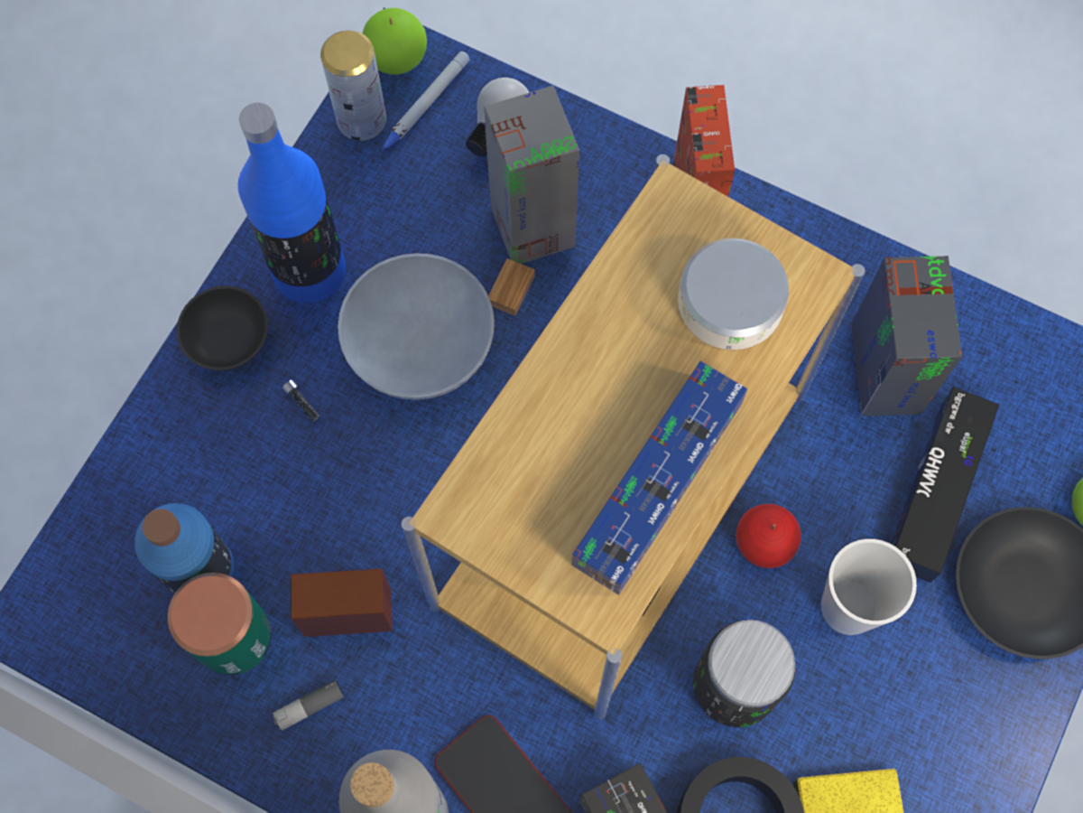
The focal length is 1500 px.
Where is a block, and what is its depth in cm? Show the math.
Position in the image: (511, 286)
Endpoints: (500, 309), (521, 265)
Size in the image = √((521 - 500)² + (309 - 265)²) = 49 px
True size ≈ 5.2 cm
Distance from the camera = focal length · true size / size in the image = 1500 · 5.2 / 49 = 159.2 cm
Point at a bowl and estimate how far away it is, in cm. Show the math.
Position in the image: (222, 328)
Endpoints: (177, 328), (267, 328)
Size in the image = 267 - 177 = 90 px
True size ≈ 8.9 cm
Distance from the camera = focal length · true size / size in the image = 1500 · 8.9 / 90 = 148.3 cm
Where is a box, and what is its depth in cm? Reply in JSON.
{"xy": [905, 335], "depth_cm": 135.1}
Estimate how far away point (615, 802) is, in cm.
129.8
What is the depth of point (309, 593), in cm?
134.4
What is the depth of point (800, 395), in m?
1.48
